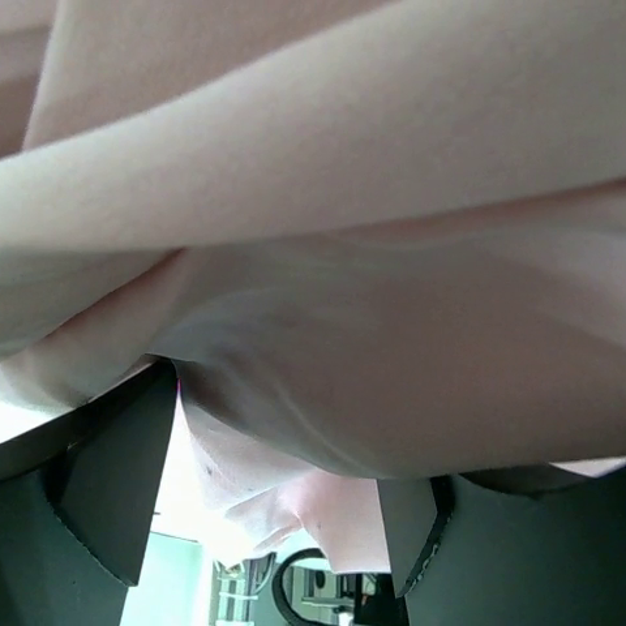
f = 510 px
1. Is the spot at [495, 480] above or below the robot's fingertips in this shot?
below
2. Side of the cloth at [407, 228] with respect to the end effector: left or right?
right
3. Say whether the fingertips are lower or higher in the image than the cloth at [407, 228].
lower
